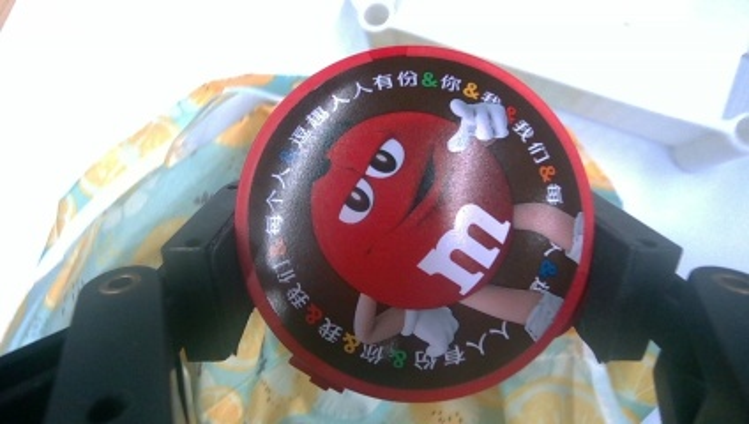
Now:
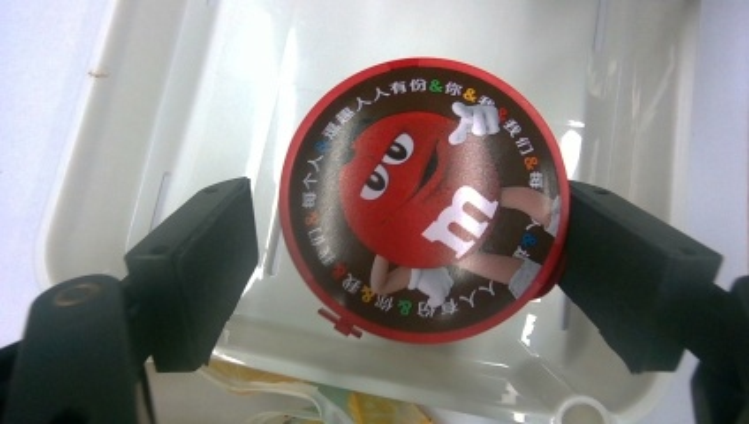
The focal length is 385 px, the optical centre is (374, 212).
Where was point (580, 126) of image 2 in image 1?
out of view
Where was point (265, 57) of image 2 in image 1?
out of view
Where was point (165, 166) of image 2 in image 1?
out of view
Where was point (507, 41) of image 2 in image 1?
out of view
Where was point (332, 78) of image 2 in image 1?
out of view
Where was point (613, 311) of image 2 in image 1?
on the gripper
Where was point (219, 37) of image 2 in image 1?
out of view
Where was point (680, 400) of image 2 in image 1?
out of view
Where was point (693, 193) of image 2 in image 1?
out of view
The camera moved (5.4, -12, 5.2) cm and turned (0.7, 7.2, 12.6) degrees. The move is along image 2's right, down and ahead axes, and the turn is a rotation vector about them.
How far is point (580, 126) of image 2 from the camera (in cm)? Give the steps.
In image 1: out of view, so can't triangulate
Estimated depth ≈ 16.1 cm
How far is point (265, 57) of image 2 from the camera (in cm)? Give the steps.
In image 1: out of view, so can't triangulate
Estimated depth ≈ 17.5 cm
